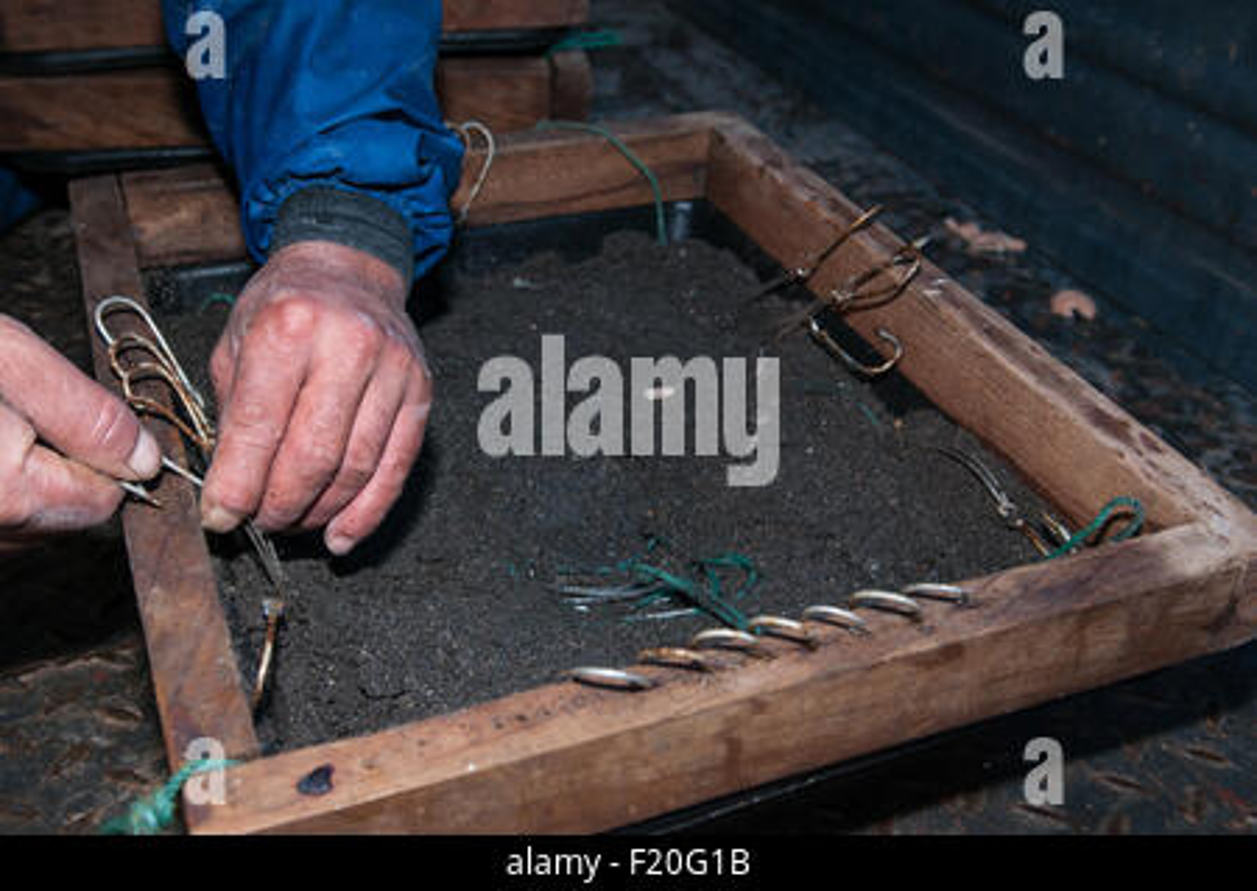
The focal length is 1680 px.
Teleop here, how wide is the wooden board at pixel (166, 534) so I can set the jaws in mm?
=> 33 mm
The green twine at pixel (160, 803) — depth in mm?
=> 735 mm
